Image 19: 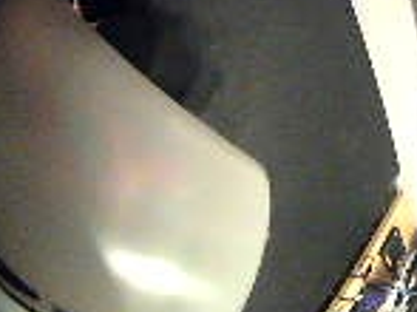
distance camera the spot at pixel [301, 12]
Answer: ~328 mm.
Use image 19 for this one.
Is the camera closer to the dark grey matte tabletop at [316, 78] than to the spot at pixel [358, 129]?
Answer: Yes.
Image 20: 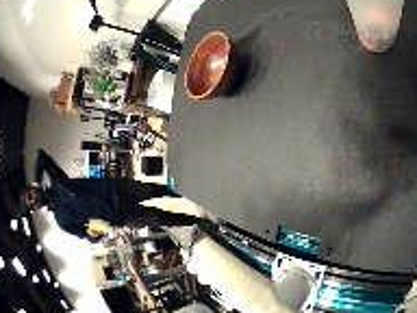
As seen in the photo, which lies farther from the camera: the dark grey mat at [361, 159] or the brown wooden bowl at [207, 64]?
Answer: The brown wooden bowl.
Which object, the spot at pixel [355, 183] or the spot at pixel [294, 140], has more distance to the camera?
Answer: The spot at pixel [294, 140].
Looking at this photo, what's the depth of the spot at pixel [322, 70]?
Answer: ~239 mm.
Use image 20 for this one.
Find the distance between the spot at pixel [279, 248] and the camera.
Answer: ~421 mm.
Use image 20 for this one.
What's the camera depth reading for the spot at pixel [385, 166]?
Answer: ~167 mm.
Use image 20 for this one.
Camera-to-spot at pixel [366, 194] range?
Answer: ~193 mm.
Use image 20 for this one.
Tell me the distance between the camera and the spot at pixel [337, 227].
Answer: ~232 mm.
